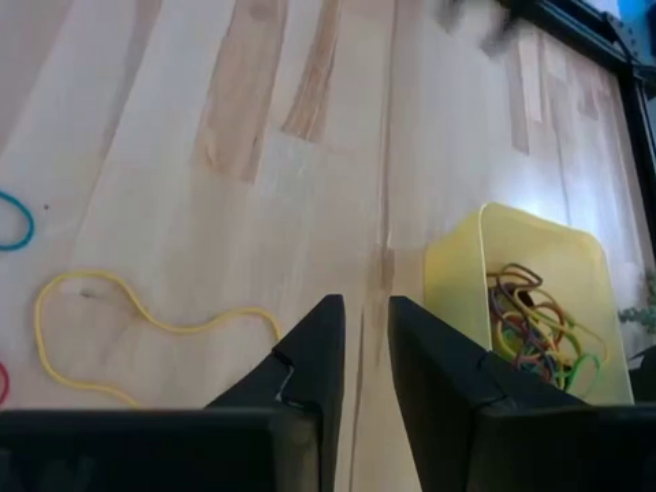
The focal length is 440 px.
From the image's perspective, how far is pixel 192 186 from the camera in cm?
27.3

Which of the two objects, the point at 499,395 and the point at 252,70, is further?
the point at 252,70

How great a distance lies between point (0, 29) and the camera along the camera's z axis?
9.94 inches

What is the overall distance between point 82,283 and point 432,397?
21.0 cm

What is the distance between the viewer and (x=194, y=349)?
9.61 inches

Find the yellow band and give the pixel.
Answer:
(171, 328)

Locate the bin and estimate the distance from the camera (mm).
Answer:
[473, 274], 274 mm

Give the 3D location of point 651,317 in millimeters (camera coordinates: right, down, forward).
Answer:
(301, 67, 406)

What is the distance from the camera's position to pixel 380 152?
1.154 ft

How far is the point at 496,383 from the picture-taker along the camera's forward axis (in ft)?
0.215

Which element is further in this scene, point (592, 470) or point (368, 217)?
point (368, 217)

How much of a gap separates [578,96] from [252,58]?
408 millimetres

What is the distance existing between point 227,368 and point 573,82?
51.8cm

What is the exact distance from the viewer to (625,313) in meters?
0.423

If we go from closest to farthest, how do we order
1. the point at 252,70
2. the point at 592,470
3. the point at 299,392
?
the point at 592,470
the point at 299,392
the point at 252,70

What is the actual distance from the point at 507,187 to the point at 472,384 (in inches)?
14.89

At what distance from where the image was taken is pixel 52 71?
25.8 cm

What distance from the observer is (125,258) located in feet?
0.798

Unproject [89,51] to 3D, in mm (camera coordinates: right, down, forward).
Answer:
(-146, -119, 272)
